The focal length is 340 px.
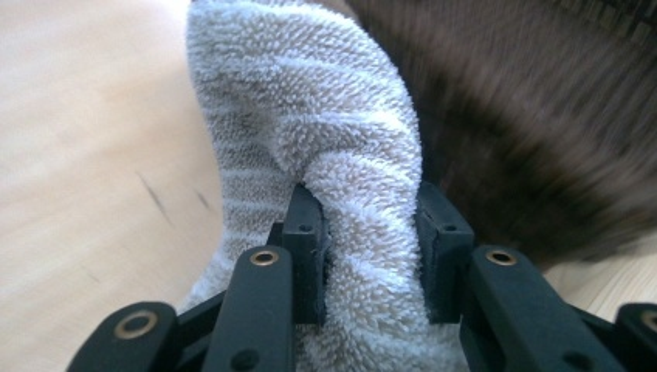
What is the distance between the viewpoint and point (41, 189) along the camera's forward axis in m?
0.187

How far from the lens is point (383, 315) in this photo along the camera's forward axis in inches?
3.16

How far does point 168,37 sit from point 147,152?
0.406ft

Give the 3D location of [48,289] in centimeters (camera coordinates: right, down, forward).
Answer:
(-13.3, 4.9, 15.9)

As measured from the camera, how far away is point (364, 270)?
0.276 ft

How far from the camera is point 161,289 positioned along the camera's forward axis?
6.46 inches

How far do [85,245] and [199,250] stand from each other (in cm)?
5.7

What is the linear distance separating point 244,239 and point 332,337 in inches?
2.93

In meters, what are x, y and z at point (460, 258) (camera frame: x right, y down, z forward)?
(0.031, 0.017, 0.080)

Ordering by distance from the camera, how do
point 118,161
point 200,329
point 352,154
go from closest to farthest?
point 200,329
point 352,154
point 118,161

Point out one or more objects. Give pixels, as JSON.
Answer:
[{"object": "basket", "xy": [543, 117]}]

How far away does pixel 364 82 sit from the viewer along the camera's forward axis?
0.311ft

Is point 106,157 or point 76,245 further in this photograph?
point 106,157

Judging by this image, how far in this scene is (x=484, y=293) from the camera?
0.216 feet

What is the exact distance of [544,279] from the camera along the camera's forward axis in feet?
0.216

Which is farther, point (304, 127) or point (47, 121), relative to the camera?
point (47, 121)

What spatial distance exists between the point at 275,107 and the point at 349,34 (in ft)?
0.099

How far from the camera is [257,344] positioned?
0.167 feet
